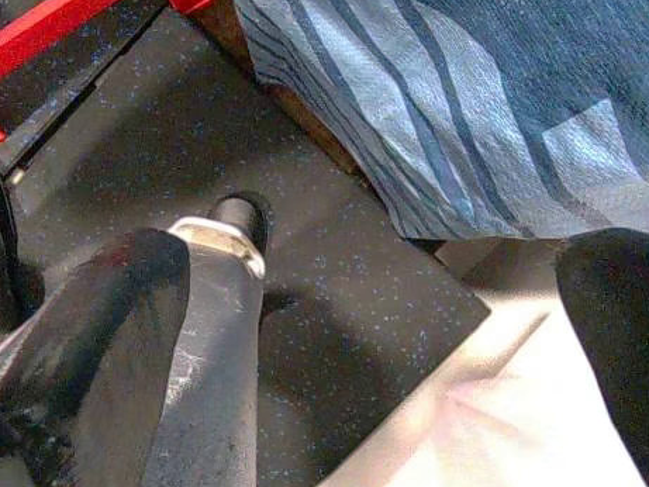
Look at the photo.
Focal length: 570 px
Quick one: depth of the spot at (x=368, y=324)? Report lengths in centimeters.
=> 64.8 centimeters
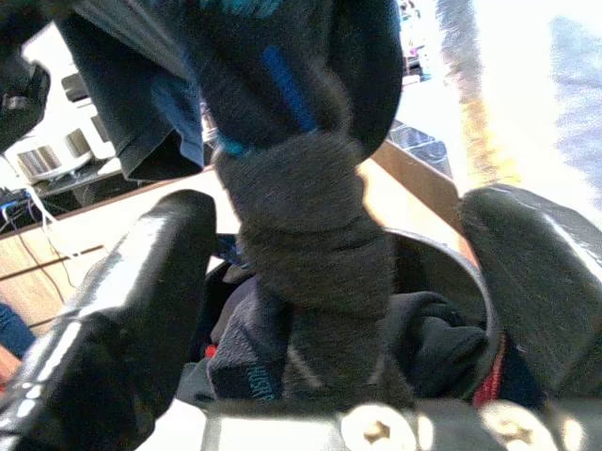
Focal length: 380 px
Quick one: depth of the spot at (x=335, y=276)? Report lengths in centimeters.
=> 10.1 centimeters
